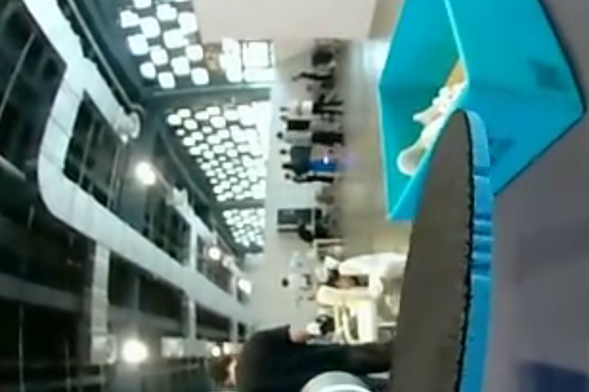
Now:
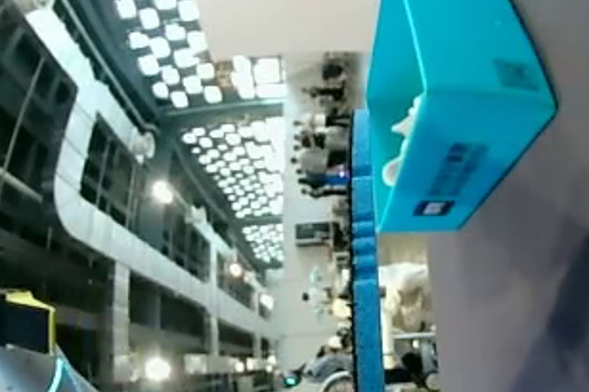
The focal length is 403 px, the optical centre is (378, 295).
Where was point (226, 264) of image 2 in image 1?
[206, 248]
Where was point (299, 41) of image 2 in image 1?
[293, 26]
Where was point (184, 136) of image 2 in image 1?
[169, 117]
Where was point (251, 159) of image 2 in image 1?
[235, 143]
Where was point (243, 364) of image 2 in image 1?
[220, 348]
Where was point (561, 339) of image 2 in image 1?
[580, 328]
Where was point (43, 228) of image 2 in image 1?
[24, 206]
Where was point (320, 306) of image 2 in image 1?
[299, 292]
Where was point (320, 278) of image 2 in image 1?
[300, 264]
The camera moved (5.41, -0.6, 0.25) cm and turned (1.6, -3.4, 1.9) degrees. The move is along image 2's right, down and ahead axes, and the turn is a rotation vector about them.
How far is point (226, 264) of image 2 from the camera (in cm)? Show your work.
Match in image 1: (206, 248)
Lens distortion: too large to triangulate
Estimated depth ≈ 818.0 cm
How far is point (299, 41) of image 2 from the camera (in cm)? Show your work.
Match in image 1: (293, 26)
Lens distortion: too large to triangulate
Estimated depth ≈ 487.9 cm
